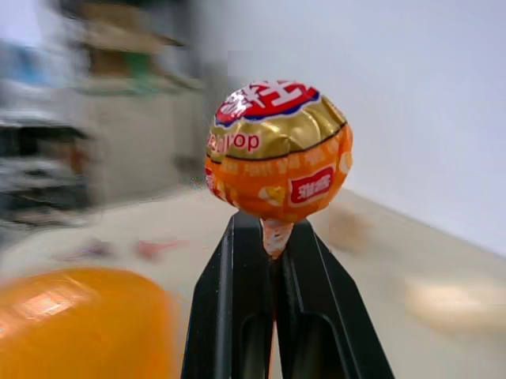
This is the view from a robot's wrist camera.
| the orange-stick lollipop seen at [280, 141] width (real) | 3.1 cm |
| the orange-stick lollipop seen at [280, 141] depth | 5.7 cm |
